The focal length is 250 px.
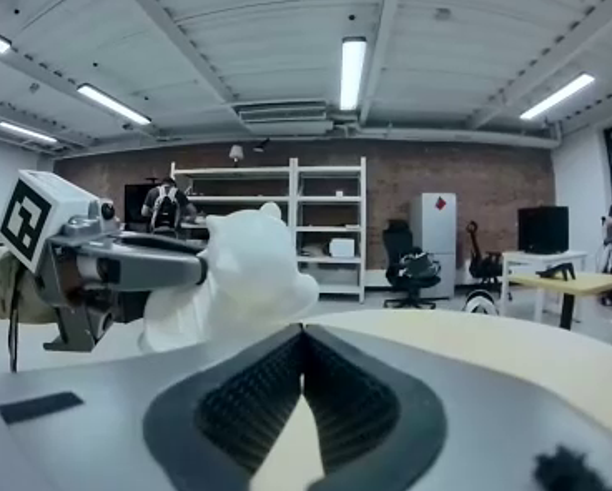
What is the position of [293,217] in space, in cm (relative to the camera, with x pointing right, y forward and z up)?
(-17.5, 350.8, 39.3)

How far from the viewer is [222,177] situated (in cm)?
384.8

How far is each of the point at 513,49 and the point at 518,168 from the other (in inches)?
106.11

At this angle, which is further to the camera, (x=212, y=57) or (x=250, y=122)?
(x=250, y=122)

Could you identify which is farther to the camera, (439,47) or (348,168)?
(348,168)

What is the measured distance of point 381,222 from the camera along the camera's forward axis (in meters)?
4.017

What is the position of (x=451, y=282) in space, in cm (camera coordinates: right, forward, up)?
(206.1, 333.8, -57.3)

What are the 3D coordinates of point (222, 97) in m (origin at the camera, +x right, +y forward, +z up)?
(-1.137, 2.875, 1.937)

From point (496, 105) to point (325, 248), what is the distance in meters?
3.374

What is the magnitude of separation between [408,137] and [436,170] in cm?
76.3

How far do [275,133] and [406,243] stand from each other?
106.26 inches

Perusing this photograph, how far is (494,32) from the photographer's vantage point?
155.3 cm

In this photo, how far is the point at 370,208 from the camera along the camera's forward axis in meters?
4.023

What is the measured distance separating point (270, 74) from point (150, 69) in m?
1.519

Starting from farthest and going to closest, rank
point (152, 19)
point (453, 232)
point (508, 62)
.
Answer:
point (453, 232) → point (508, 62) → point (152, 19)

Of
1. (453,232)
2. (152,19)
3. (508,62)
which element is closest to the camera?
(152,19)

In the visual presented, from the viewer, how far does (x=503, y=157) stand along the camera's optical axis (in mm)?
3699

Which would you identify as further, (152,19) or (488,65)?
(488,65)

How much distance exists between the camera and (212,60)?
2298 millimetres

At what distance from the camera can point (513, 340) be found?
1.852ft

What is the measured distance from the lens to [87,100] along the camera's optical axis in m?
2.681

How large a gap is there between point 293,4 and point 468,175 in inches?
150.16

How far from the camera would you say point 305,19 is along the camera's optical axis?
1720 mm
